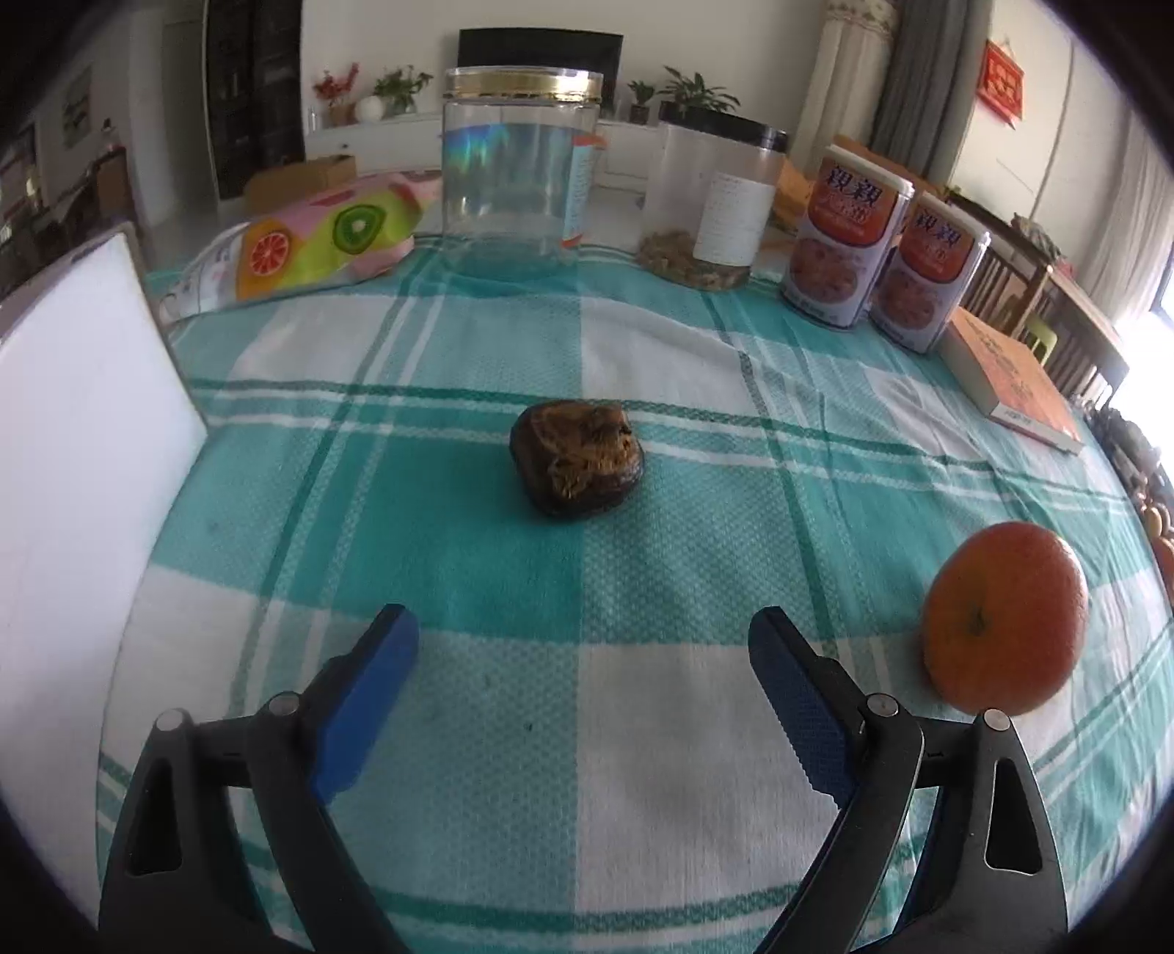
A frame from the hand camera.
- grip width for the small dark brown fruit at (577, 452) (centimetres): 4
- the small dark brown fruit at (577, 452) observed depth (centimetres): 13
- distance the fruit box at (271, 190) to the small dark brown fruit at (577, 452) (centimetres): 276
